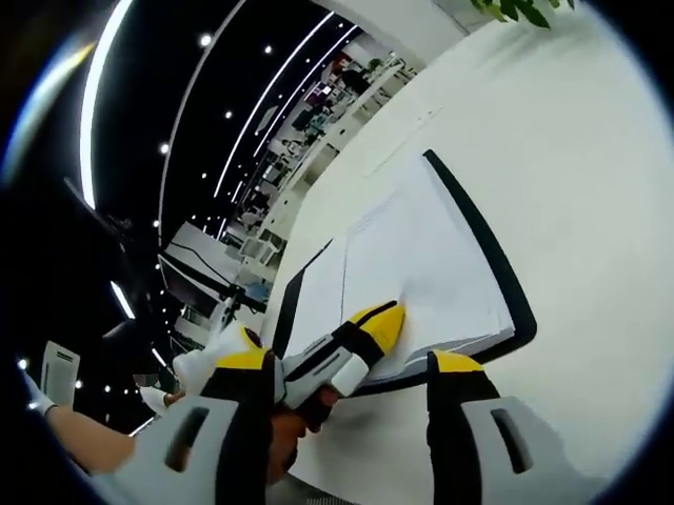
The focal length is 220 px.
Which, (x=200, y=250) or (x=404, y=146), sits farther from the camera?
(x=200, y=250)

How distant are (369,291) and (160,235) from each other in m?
4.782

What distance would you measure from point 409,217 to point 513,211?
0.441ft

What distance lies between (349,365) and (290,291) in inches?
16.99

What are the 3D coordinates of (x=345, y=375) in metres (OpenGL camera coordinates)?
(0.000, -0.082, -0.142)

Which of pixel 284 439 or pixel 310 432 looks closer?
pixel 284 439

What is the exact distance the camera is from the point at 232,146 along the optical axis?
4.553 metres

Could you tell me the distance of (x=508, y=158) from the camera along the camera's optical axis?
0.172 meters

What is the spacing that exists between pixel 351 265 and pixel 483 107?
335 millimetres

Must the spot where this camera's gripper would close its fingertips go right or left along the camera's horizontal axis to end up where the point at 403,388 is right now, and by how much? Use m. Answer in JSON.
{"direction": "right", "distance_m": 0.045}

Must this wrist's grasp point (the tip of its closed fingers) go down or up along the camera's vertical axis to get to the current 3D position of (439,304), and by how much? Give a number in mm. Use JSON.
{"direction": "up", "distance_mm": 24}

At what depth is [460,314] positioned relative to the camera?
144 mm

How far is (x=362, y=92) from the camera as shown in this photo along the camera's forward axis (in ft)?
11.049

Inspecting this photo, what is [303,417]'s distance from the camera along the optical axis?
0.137 m

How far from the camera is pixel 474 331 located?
0.127m

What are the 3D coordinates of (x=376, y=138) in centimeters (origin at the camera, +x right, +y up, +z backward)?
(9.7, 37.7, -62.2)

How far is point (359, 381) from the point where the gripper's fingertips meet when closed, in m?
0.033

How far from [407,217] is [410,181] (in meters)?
0.075

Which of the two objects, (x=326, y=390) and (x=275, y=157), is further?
(x=275, y=157)

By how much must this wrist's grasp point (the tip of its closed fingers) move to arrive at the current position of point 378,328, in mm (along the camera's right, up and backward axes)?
(23, 5, -46)

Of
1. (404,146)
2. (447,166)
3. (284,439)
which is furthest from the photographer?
(404,146)

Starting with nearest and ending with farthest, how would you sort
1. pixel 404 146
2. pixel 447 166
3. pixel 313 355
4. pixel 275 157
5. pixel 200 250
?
pixel 313 355 → pixel 447 166 → pixel 404 146 → pixel 200 250 → pixel 275 157

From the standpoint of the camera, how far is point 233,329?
0.154 metres

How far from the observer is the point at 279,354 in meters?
0.414

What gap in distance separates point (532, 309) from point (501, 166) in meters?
0.153

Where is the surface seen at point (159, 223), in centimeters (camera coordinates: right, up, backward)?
(-345.3, 64.6, -302.3)

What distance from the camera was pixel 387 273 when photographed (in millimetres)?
247
